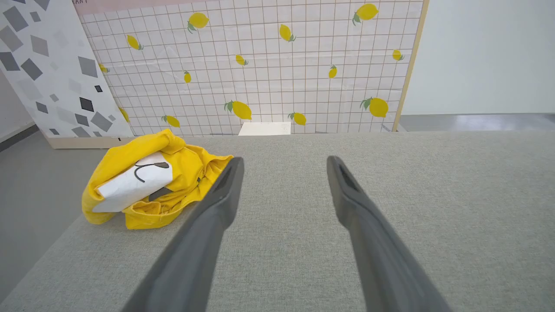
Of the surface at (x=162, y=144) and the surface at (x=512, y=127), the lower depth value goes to the surface at (x=162, y=144).
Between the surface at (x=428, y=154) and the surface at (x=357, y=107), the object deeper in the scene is the surface at (x=357, y=107).
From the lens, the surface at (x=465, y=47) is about 886 mm away.
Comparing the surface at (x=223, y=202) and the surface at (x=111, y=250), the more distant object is the surface at (x=111, y=250).
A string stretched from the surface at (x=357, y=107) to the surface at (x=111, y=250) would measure 890 mm.
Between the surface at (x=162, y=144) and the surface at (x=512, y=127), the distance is 1618 mm.
